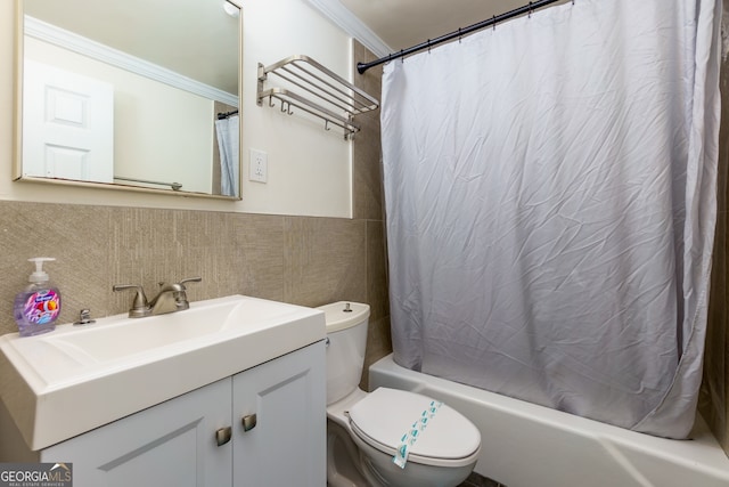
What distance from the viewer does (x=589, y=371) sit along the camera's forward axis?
3.92ft

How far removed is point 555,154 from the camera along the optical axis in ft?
4.01

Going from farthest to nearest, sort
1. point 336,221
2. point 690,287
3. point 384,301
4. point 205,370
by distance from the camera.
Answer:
point 384,301, point 336,221, point 690,287, point 205,370

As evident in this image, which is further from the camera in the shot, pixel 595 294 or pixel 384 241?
pixel 384 241

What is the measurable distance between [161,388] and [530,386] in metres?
1.34

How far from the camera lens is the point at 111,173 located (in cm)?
83

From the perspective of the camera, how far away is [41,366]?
0.50 m

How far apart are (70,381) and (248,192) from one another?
794mm

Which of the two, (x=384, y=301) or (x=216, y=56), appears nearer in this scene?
(x=216, y=56)

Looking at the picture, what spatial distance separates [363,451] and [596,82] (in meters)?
1.52

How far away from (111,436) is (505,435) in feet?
4.29

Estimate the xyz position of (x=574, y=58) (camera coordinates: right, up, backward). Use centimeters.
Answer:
(79, 69, -119)

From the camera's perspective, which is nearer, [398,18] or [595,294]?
[595,294]

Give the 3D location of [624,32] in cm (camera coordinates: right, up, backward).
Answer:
(91, 73, -111)

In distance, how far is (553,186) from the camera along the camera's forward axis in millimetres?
1230

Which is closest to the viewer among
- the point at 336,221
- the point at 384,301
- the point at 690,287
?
the point at 690,287

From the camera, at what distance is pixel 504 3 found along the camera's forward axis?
1.54 metres

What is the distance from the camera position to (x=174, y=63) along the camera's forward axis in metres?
0.99

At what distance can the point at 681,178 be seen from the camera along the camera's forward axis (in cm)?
105

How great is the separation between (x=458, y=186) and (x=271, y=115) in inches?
33.2

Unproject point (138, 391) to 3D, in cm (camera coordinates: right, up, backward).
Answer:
(-36, -23, -50)

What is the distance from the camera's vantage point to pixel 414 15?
1.59 metres

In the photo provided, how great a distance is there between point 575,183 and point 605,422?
891mm
